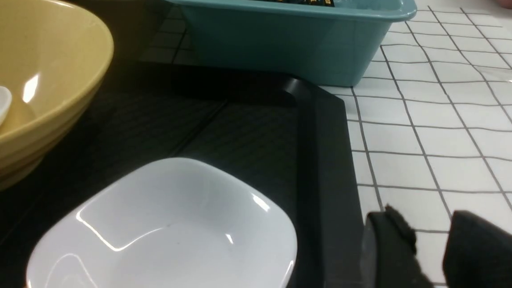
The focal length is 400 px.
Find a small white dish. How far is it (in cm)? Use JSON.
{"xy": [179, 228], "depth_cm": 25.9}
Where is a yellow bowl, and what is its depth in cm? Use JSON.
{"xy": [44, 39], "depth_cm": 32.8}
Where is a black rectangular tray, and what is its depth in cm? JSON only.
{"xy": [256, 123], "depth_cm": 36.2}
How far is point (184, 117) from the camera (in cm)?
36.2
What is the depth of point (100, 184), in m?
0.29
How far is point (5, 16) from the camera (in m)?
0.33
